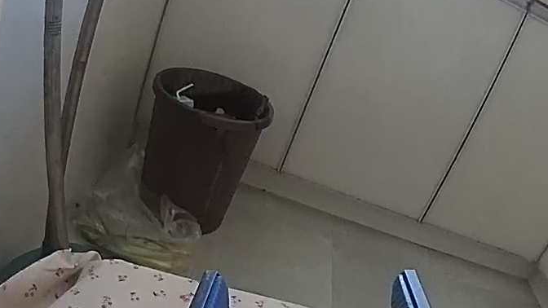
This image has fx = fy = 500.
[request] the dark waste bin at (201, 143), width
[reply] 21.1 cm
